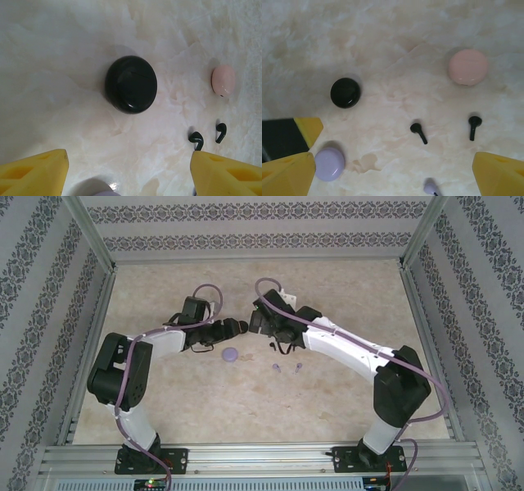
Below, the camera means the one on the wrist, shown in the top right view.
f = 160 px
1. Tell me the distance between the closed round black case @ 345,92 and the closed lilac case @ 329,163. Report lengths in millimetres. Number only.
109
2. How much distance lies between the closed pink case @ 468,67 and point 424,39, point to point (millimetres)? Number only.
82
3. How far does the camera sit from the closed pink case @ 468,67 (millimetres)? Number only.
210
4. Roughly how far is point 404,131 from point 451,119 in the actual scene (millimetres)? Number only.
68
5. depth from camera for the closed lilac case @ 329,163
Report lengths in millimetres. Number only.
238
6. What's the camera depth reading for point 425,158 (millimetres)? Number only.
223
7. Distance of point 515,98 relative to point 316,73 (millimetres)? Number only.
312
